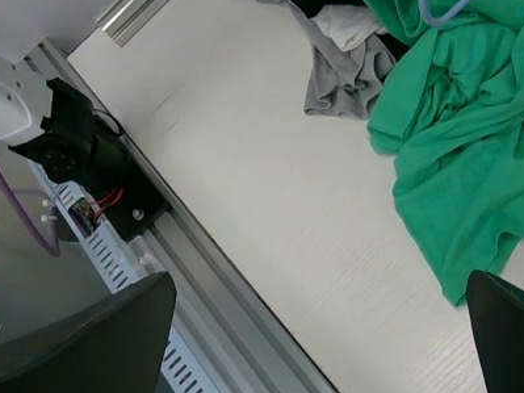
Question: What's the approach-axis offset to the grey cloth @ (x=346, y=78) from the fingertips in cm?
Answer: about 38.3cm

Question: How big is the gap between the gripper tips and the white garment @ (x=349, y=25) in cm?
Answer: about 44.9cm

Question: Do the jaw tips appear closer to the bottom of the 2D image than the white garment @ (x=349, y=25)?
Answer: yes

